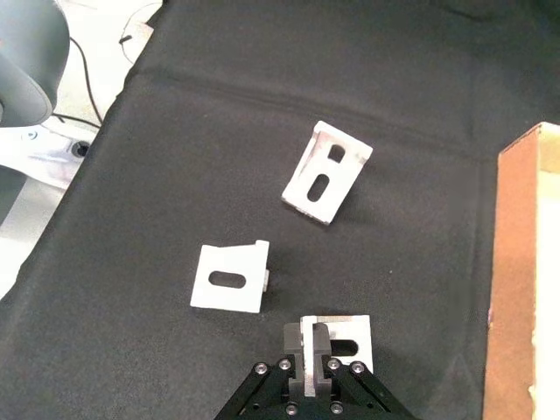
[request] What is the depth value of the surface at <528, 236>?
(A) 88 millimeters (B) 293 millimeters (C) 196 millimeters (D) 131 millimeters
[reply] C
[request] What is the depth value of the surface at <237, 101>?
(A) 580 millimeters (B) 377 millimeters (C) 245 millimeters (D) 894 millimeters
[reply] C
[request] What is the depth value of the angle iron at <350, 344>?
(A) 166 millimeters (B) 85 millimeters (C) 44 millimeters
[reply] A
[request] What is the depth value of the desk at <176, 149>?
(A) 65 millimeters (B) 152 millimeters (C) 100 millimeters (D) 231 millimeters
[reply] D
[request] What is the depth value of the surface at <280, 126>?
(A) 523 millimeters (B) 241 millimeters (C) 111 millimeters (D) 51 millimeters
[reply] B
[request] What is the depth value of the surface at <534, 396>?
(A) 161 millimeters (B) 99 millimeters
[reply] A
